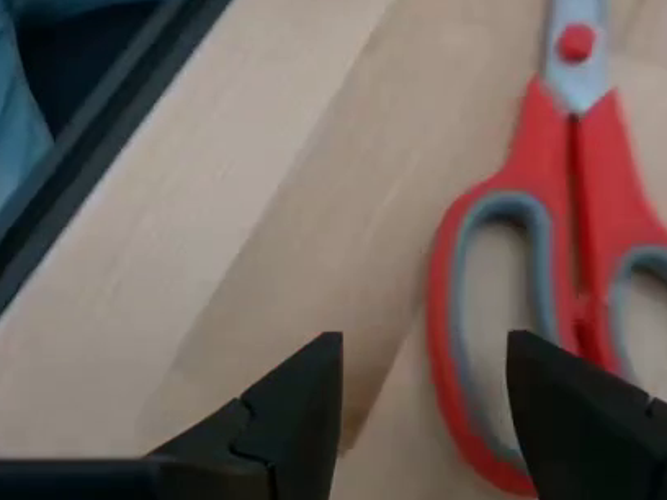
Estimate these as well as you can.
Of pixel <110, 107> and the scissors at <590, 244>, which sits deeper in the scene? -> Pixel <110, 107> lies farther out.
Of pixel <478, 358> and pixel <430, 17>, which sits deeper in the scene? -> Pixel <430, 17> lies farther out.
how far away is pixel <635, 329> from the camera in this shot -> 4.8 inches.
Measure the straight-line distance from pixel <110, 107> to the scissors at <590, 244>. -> Close to 5.4 inches.
